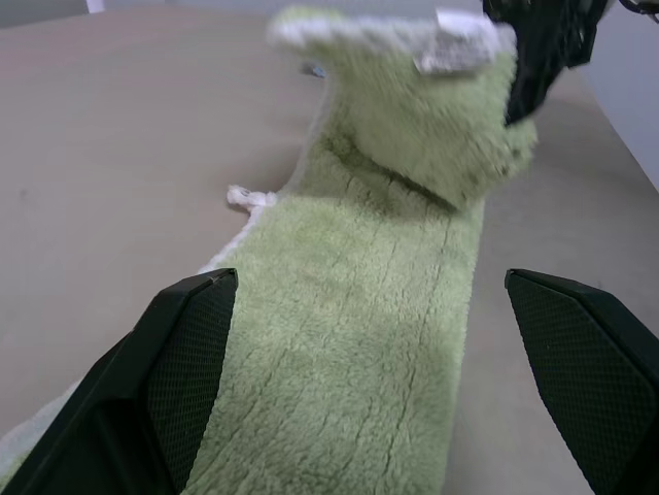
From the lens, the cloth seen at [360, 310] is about 157 mm away.
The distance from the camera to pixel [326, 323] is 151 mm.
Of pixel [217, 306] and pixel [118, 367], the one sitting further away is pixel [217, 306].
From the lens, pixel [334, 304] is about 158 mm away.
